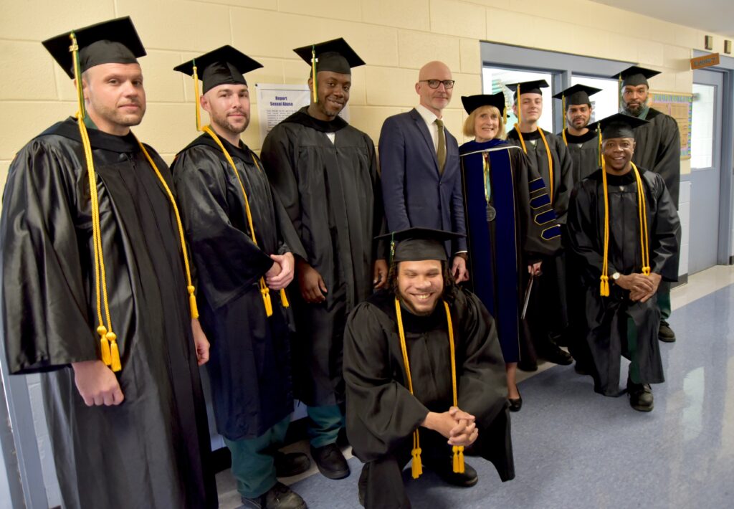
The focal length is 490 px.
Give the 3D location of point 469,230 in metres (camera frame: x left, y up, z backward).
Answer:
(-0.57, 0.13, -2.71)

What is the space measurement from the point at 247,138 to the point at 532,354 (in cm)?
205

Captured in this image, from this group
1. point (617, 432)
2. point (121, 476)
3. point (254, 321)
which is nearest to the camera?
point (121, 476)

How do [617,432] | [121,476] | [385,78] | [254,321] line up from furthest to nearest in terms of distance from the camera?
[385,78] → [617,432] → [254,321] → [121,476]

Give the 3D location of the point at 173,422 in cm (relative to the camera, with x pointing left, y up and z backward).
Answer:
(60, -52, -150)

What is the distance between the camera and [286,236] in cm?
207

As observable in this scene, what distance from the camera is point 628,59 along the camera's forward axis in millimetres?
4535

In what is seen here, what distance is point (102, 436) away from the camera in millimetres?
1390

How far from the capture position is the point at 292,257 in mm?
2023

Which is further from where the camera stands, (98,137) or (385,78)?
(385,78)

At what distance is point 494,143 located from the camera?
2.63 meters

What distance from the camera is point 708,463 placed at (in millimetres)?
2102

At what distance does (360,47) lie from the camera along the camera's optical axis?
2746mm

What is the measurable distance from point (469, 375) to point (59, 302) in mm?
1422

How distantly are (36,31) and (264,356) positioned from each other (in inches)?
60.4

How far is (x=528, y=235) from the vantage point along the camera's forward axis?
2.66 m

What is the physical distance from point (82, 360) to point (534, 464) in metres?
1.87

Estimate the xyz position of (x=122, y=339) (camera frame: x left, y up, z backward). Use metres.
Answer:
(0.70, -0.24, -1.39)

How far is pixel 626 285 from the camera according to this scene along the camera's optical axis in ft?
8.71

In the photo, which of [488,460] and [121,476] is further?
[488,460]

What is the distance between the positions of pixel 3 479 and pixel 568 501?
7.21 feet

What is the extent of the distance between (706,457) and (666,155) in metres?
2.52

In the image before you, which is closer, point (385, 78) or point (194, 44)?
point (194, 44)
